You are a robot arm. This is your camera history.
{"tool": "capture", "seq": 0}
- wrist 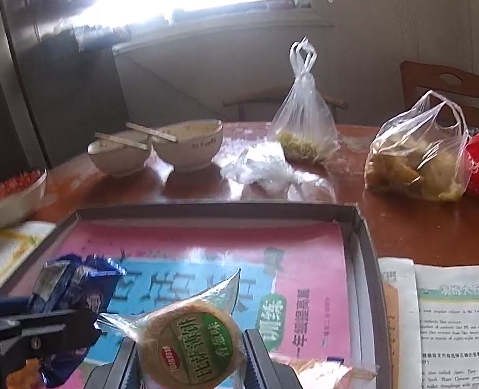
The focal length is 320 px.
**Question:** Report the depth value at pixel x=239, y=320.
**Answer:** 20.7cm

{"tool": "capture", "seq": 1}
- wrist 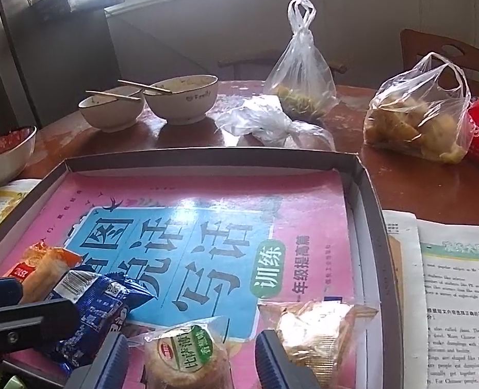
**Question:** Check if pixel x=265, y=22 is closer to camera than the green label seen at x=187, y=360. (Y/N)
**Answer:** N

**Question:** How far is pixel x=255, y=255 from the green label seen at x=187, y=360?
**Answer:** 9.9cm

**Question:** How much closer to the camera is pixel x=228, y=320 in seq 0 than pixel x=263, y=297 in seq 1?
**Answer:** 8.4cm

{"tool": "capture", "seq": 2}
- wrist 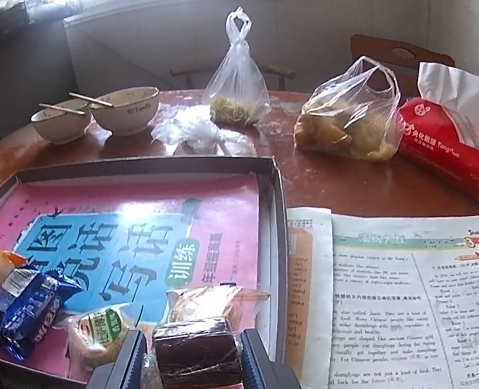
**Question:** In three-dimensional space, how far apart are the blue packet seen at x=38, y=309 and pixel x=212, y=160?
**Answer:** 20.3cm

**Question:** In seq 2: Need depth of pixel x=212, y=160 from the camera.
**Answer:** 30.4cm

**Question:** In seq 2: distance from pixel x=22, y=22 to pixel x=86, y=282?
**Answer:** 96.8cm

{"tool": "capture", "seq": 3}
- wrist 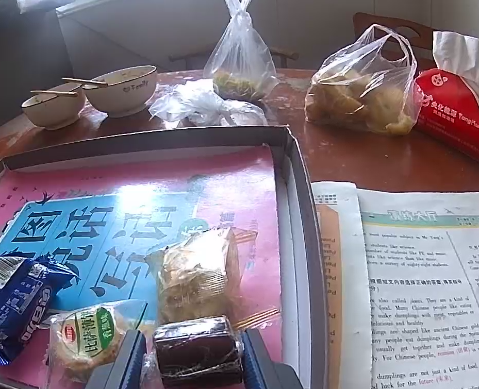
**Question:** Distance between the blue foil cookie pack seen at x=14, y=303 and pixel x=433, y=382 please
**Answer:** 22.8cm

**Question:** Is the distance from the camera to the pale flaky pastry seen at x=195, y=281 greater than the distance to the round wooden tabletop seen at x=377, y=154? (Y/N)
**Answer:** N

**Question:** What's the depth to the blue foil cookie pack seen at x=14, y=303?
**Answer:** 12.9cm

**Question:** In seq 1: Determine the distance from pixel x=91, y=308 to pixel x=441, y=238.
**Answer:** 26.8cm

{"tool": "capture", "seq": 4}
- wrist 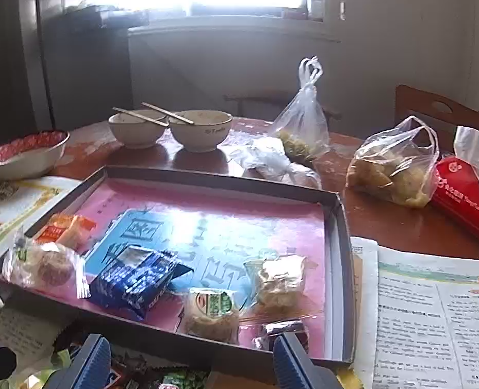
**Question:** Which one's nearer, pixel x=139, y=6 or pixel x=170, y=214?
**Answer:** Pixel x=170, y=214

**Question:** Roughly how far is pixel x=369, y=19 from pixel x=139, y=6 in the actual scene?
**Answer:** 93.0cm

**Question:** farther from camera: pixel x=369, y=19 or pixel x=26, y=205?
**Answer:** Pixel x=369, y=19

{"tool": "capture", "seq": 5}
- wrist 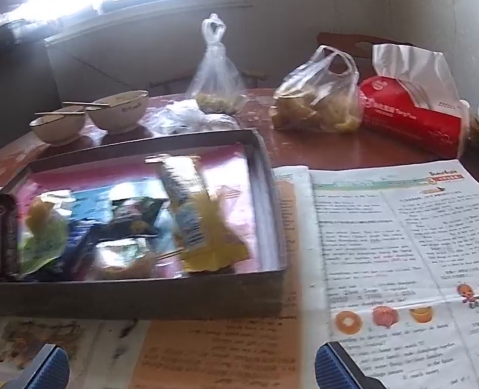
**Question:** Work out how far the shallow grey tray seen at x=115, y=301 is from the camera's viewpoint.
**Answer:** 17.5cm

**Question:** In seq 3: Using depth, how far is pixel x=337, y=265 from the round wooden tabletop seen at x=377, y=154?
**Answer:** 17.3cm

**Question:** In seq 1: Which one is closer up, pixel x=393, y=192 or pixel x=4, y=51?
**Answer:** Pixel x=393, y=192

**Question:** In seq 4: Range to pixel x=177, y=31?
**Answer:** 127.0cm

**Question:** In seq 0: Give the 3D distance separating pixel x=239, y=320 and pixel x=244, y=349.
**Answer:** 11.3cm

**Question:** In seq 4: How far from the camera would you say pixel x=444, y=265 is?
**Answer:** 31.4cm

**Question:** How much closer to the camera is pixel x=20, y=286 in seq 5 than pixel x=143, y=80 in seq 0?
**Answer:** 113.8cm

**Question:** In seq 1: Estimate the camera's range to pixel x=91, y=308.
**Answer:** 15.2cm

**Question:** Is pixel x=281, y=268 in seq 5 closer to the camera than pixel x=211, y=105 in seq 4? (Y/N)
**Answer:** Y

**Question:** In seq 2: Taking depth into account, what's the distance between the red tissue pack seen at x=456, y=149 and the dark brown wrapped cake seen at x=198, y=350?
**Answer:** 39.0cm

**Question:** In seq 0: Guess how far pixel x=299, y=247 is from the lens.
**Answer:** 26.6cm

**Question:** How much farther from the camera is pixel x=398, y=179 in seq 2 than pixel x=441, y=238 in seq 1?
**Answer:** 12.8cm

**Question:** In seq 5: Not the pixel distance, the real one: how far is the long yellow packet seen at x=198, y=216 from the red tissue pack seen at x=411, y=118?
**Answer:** 38.1cm

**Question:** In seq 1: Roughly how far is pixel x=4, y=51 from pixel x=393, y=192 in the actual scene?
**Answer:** 99.6cm

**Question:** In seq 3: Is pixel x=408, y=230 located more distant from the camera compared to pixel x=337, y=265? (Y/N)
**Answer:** Y

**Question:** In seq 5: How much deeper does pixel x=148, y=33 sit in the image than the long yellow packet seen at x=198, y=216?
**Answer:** 102.9cm

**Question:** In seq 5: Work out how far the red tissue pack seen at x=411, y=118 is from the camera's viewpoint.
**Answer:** 40.6cm

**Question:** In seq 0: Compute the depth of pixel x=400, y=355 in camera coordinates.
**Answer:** 17.4cm

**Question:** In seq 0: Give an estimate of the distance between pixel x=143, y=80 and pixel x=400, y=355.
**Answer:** 138.9cm

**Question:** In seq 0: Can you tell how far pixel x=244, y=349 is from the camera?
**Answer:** 9.9cm

